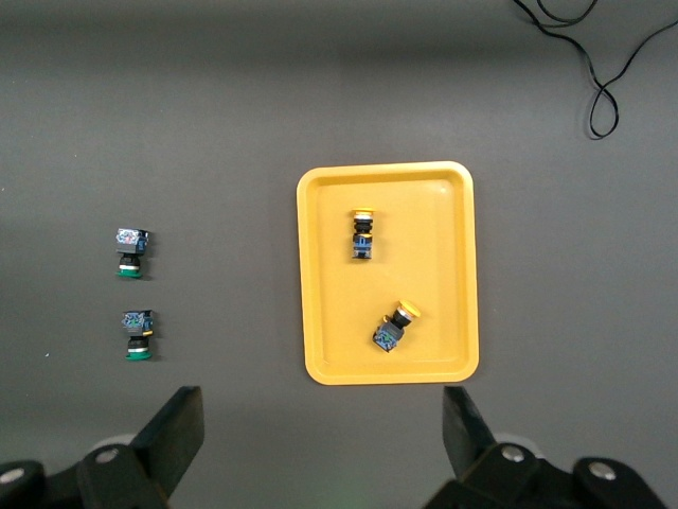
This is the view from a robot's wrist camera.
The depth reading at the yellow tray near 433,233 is 0.64 metres.
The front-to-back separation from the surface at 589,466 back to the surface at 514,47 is 0.52 metres.
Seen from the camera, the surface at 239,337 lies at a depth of 0.67 metres.
